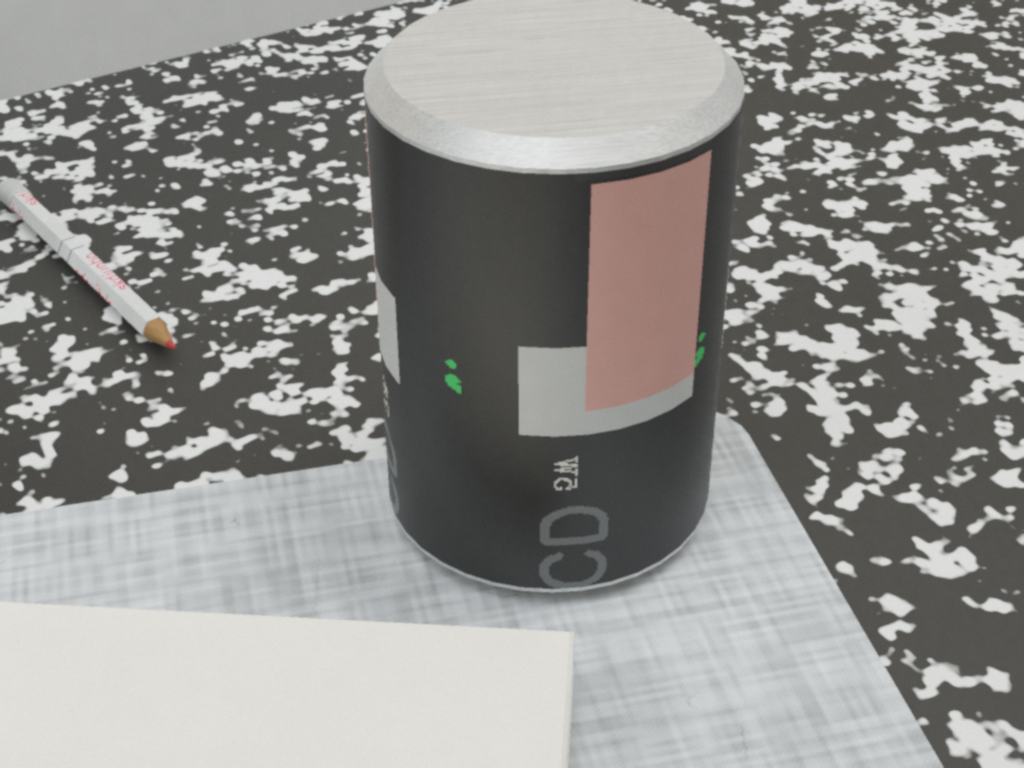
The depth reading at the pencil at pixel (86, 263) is 44.7 centimeters.
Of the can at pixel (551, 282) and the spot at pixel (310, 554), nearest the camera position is the can at pixel (551, 282).
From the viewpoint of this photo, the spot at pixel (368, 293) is 44.8 centimeters away.
